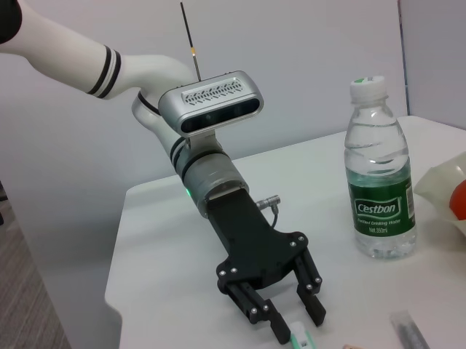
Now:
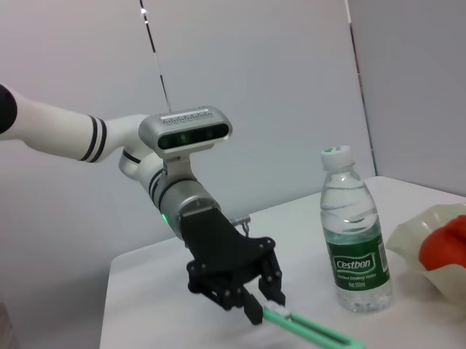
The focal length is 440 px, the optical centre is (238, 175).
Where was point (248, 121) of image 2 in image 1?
[273, 49]
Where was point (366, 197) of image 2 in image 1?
[398, 136]
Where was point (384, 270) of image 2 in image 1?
[410, 217]
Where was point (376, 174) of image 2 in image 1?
[409, 113]
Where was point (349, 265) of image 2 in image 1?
[372, 209]
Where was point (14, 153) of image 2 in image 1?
[25, 76]
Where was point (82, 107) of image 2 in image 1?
[95, 29]
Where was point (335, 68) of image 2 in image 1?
out of view
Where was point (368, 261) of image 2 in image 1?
[393, 206]
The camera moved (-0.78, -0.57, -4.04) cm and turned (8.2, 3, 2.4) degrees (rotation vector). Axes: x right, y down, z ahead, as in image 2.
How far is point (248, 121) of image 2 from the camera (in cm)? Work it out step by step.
Same point in image 1: (273, 49)
Lens distortion: small
Corrected for the turn = (273, 49) rotated by (-8.2, -3, -2.4) degrees = (245, 114)
Disparity in y = 114 - 121 = -7 px, too small to triangulate
Estimated depth ≈ 89.3 cm
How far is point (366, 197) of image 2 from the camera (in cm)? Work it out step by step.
Same point in image 1: (398, 136)
Lens distortion: small
Corrected for the turn = (398, 136) rotated by (-8.2, -3, -2.4) degrees = (371, 193)
Disparity in x = 371 - 366 = 5 px, too small to triangulate
Estimated depth ≈ 45.5 cm
